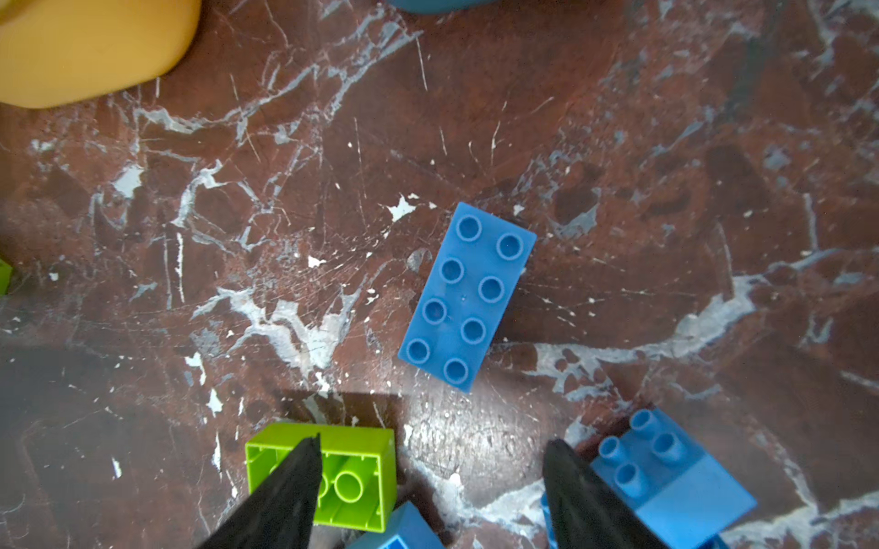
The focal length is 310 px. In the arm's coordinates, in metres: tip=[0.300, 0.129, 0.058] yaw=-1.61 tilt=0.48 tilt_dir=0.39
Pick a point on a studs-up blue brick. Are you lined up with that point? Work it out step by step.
Studs-up blue brick: pixel (468, 296)
Going straight down, the gripper lands at: (447, 389)
Offset right in the picture ≈ 0.011 m
Offset up in the picture ≈ 0.042 m
Picture right, in the arm's axes = (cos(yaw), sin(yaw)) = (cos(-1.61), sin(-1.61)) = (-0.039, -0.999)
Picture up, in the arm's axes = (-sin(yaw), cos(yaw)) = (0.999, -0.039)
Move = offset right · picture right + offset up · picture up = 0.011 · (-0.039, -0.999) + 0.042 · (0.999, -0.039) = (0.042, -0.013) m
Goal = tip + move = (0.300, 0.129) + (0.042, -0.013) = (0.342, 0.116) m
Distance to move = √(0.042² + (-0.013)²) = 0.044 m
Lined up (within 0.02 m)? 0.044 ≥ 0.02, so no
